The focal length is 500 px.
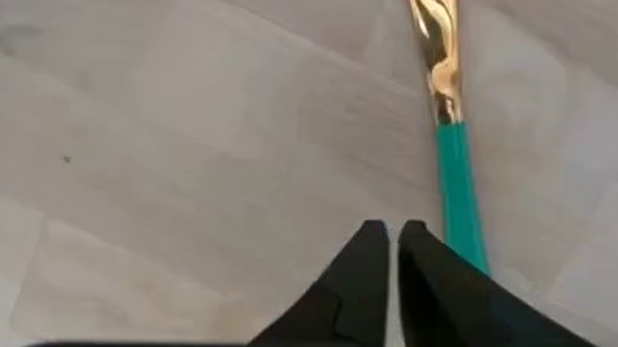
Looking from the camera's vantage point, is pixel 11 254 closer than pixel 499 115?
No

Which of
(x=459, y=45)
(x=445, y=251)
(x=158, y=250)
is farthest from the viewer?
(x=158, y=250)

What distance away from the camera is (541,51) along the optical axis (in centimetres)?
15.3

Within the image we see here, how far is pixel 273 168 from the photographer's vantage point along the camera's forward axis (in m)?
0.172

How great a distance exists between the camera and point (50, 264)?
0.622 ft

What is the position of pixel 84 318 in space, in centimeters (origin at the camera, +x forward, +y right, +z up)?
(19.2, -8.2, -5.3)

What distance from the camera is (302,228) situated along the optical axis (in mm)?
175

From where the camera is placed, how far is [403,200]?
168mm

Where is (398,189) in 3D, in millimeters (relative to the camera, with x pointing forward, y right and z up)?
(168, 30, -5)

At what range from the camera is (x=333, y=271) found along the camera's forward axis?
7.8 centimetres

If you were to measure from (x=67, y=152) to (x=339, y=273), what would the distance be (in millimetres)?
138

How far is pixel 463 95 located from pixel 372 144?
0.034m

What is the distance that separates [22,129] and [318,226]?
0.358 ft

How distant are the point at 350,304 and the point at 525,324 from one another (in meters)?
0.023

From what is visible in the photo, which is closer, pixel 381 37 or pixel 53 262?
pixel 381 37

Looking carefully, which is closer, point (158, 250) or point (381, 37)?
point (381, 37)

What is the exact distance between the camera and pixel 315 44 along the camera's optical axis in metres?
0.162

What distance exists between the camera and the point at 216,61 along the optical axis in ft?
0.551

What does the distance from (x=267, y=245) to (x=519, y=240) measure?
0.283ft

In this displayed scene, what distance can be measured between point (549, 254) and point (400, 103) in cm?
7.2

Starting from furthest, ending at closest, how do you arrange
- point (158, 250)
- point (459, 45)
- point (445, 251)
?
point (158, 250), point (459, 45), point (445, 251)

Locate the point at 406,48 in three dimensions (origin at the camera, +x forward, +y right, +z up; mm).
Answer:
(159, 32, 40)

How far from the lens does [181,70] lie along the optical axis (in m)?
0.170
